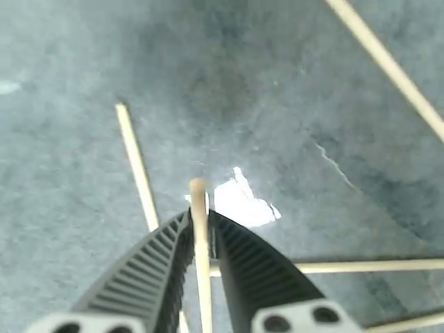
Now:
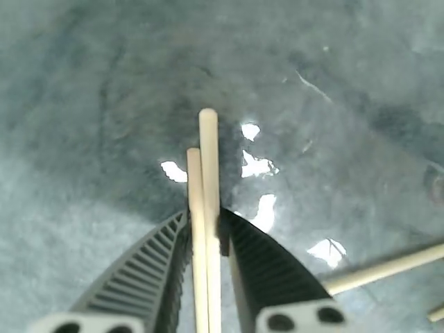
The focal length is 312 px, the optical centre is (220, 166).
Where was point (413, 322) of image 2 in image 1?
out of view
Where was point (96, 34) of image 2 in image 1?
[147, 46]
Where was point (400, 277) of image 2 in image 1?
[320, 280]
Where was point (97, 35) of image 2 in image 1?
[147, 47]
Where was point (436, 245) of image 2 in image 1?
[350, 259]
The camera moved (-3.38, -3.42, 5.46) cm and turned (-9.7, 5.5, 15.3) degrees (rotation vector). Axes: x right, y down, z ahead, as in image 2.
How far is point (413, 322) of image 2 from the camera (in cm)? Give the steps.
Match in image 1: out of view, so can't triangulate
Estimated depth: about 18.2 cm
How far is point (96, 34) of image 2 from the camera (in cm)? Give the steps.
Match in image 1: (147, 46)
Lens distortion: small
Corrected for the turn = (147, 46) rotated by (9.7, -5.5, -15.3) degrees = (67, 7)
Shift in x = 67 - 96 = -29 px
Pixels from centre = 67 - 220 = -153 px
Depth = (focal length * move right - pixels from centre * move ahead) / shift = (312 * (-3.38) - (-153) * 5.46) / (-29) = (-1054.56 - (-835.38)) / (-29) = -219.18 / (-29) = 7.6 cm
